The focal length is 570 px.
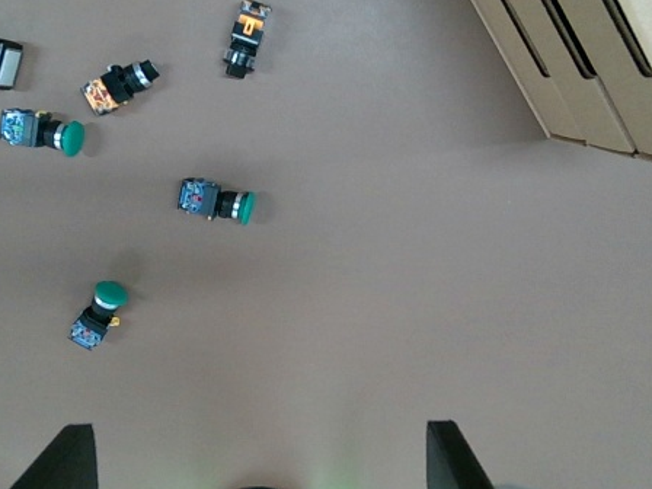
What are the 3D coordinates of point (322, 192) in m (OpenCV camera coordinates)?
(-0.005, -0.058, 0.633)

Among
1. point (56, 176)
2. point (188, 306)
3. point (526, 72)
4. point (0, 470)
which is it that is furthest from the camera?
point (0, 470)

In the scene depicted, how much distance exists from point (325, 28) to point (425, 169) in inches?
7.38

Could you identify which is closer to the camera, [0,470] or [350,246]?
[350,246]

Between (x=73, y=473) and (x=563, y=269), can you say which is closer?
(x=73, y=473)

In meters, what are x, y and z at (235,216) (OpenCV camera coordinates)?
(-0.099, -0.031, 0.608)

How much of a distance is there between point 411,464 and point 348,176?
0.386 meters

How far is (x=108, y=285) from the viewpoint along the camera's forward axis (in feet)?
2.078

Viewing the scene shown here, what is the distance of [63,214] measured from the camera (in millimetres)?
624

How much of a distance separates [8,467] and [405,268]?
0.571 metres

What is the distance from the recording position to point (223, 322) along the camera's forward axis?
67.1 centimetres

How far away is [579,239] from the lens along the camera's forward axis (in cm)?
66.3

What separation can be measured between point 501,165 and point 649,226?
19.2 cm

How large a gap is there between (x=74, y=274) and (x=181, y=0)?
331 millimetres

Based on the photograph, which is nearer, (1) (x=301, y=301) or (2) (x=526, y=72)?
(2) (x=526, y=72)

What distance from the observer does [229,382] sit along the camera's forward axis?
695 mm

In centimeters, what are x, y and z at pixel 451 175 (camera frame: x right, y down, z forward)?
(14.0, -7.8, 63.5)

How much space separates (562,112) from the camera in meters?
0.552

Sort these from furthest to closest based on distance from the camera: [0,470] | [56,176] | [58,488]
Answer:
[0,470] → [56,176] → [58,488]

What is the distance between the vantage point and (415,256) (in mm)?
660

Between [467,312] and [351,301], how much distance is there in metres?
0.140

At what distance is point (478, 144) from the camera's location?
626mm

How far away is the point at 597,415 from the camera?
732 mm
